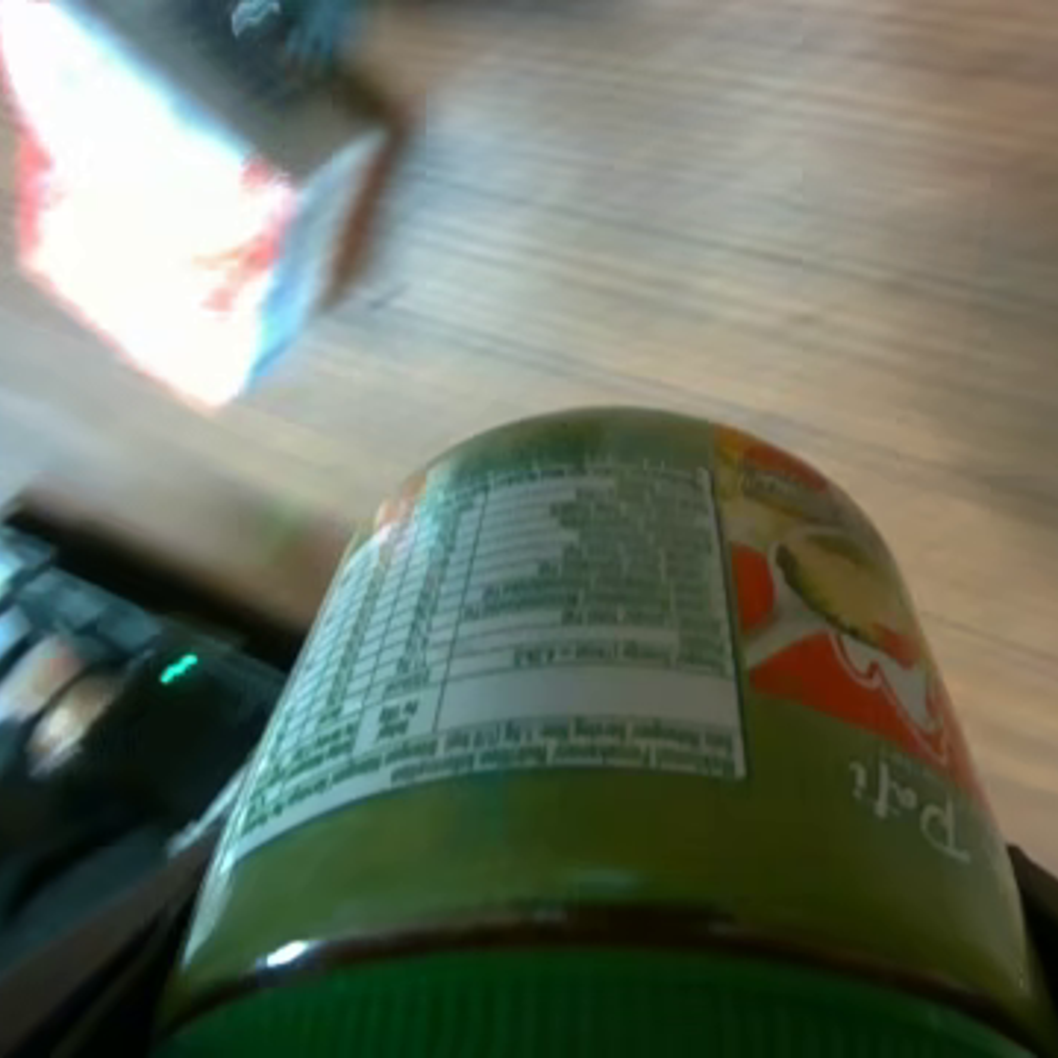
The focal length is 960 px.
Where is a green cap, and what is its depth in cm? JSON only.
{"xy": [506, 1000], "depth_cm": 5.2}
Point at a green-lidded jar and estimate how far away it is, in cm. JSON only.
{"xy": [609, 836], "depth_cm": 5.8}
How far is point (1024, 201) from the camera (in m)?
0.123
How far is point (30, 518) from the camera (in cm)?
48.0
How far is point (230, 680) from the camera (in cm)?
38.2
